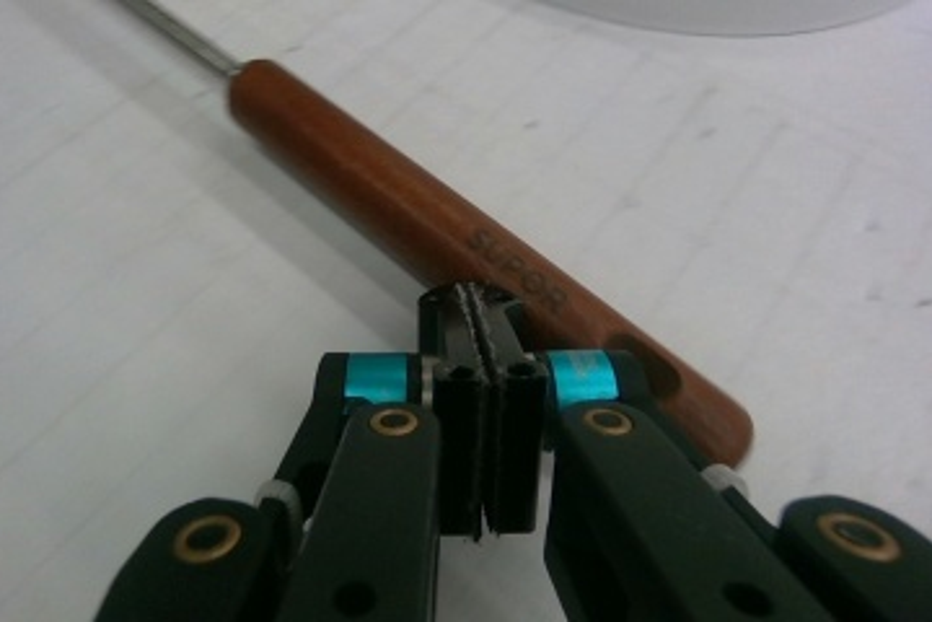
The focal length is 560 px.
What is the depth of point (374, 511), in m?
0.05
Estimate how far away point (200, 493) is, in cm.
10.3
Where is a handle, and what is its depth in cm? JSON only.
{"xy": [402, 195], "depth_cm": 11.7}
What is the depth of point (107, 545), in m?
0.10
